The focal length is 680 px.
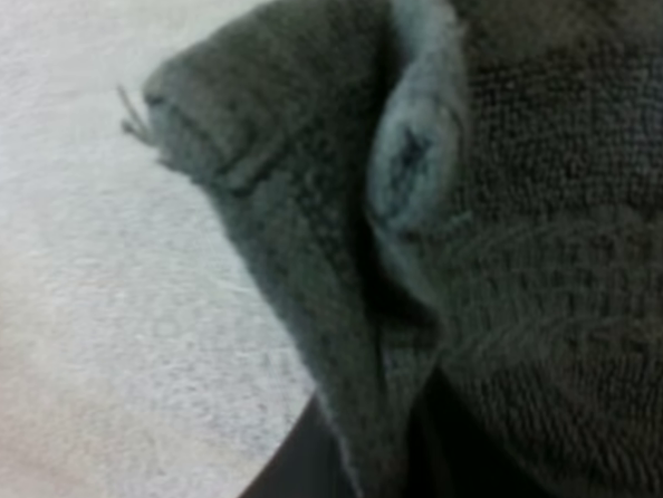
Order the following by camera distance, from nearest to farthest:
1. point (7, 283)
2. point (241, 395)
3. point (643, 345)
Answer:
point (643, 345) < point (241, 395) < point (7, 283)

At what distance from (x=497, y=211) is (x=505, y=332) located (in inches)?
1.18

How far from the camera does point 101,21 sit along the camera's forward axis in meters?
0.25

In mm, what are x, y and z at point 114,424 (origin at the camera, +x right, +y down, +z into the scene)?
(-93, 75, 294)

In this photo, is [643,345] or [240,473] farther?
[240,473]

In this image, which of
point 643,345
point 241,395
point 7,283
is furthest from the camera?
point 7,283

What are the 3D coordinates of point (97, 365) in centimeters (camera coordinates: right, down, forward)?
(-9.9, 5.0, 29.3)

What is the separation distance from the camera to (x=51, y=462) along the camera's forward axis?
329 mm

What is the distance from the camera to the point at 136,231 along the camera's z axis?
26.2cm

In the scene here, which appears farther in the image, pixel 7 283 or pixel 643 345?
pixel 7 283

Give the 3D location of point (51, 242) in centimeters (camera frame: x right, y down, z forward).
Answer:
(-11.9, -0.3, 29.5)

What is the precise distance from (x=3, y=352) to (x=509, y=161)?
274mm

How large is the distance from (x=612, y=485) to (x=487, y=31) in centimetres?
11.2

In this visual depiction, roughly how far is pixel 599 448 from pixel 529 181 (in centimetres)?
6.7

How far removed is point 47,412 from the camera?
32.3 cm

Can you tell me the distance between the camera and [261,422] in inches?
9.50

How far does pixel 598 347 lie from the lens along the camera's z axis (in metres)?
0.16

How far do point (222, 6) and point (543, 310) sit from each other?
0.447ft

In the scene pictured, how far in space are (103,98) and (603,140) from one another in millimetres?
182

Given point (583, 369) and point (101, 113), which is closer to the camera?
point (583, 369)

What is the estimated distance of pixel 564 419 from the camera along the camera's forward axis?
6.52 inches

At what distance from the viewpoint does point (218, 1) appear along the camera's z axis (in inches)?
8.60

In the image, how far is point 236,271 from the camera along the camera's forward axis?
23.6cm
